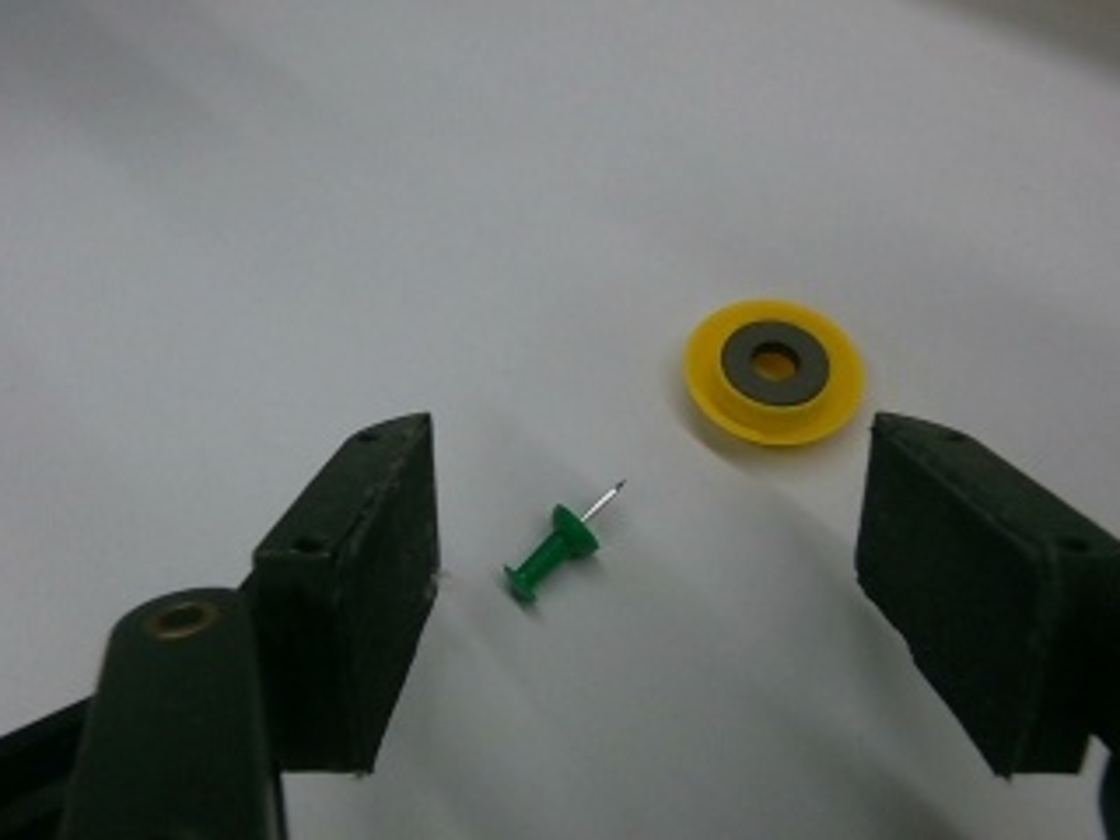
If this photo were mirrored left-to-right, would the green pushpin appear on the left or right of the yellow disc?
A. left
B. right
B

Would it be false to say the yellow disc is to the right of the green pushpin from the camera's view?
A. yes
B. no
B

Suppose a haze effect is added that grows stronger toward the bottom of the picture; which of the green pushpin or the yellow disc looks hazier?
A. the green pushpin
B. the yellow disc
A

